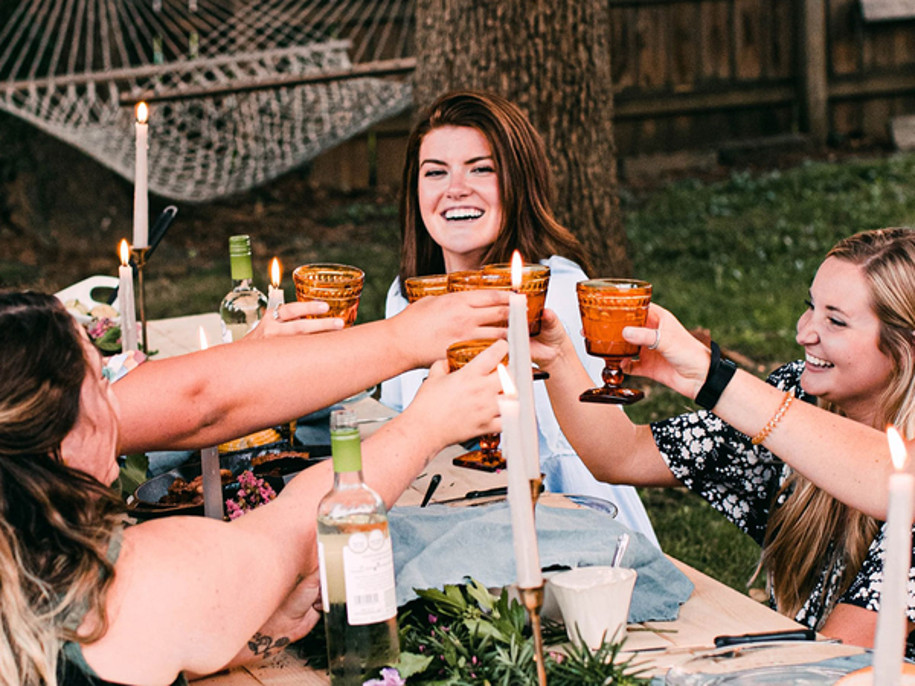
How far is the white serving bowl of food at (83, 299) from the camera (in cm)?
356.6
